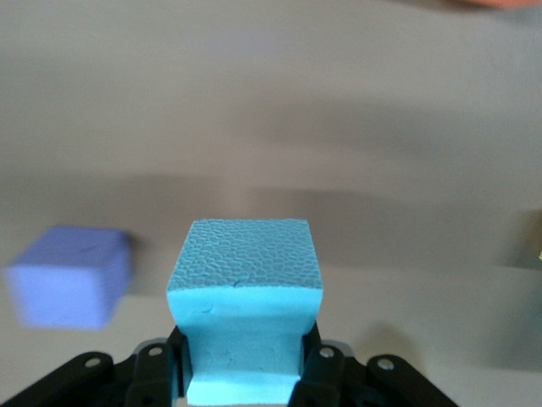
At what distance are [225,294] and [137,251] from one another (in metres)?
0.22

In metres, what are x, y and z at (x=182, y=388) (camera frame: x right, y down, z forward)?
(-0.035, 0.072, 0.127)

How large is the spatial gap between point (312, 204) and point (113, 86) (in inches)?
7.23

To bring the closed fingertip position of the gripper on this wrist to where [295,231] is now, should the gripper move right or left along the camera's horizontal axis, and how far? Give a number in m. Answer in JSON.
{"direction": "right", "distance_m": 0.021}

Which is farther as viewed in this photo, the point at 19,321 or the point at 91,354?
the point at 19,321

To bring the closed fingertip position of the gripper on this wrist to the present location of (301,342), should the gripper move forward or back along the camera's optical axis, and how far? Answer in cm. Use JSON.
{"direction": "back", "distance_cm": 3.7}

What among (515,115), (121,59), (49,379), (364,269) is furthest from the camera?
(364,269)

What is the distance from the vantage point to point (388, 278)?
1.080 feet

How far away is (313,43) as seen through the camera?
0.24 meters

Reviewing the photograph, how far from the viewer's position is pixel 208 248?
139 millimetres

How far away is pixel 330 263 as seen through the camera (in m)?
0.32

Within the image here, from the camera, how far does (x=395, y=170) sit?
28.0cm

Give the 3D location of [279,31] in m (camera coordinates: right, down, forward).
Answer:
(0.004, -0.123, 0.232)

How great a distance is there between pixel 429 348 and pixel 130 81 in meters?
0.41

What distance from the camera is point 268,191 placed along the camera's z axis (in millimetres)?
284

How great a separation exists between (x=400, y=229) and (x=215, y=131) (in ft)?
0.62

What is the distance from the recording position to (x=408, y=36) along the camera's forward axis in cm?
23.5

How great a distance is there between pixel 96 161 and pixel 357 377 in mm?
253

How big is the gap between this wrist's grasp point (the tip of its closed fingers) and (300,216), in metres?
0.14

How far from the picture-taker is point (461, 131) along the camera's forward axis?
267mm

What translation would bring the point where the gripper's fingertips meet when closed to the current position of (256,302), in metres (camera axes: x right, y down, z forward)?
(0.005, -0.024, -0.045)

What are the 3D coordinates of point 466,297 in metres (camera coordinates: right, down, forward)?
(0.204, 0.098, 0.343)

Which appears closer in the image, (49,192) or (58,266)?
(58,266)

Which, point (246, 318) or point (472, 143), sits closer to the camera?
point (246, 318)

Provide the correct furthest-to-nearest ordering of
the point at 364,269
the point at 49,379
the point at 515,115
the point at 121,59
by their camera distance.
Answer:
the point at 364,269
the point at 515,115
the point at 121,59
the point at 49,379

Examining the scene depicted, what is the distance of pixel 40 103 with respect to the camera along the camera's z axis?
0.810ft

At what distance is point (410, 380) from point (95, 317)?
0.815 ft
